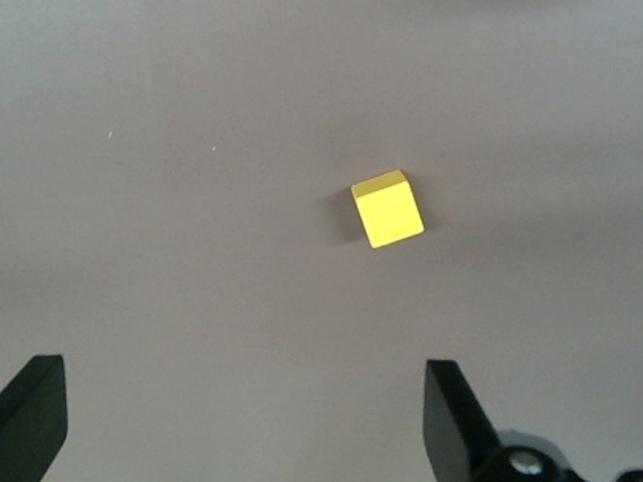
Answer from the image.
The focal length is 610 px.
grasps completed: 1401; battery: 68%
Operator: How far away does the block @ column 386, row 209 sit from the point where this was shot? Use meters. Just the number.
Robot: 0.542
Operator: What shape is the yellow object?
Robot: It is shaped like a cube.
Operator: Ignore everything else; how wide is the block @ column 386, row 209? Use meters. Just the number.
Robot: 0.050
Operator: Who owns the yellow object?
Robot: Can't tell from the photo
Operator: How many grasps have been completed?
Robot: 1401 grasps have been completed.
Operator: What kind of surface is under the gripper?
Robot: A plain, smooth grey surface
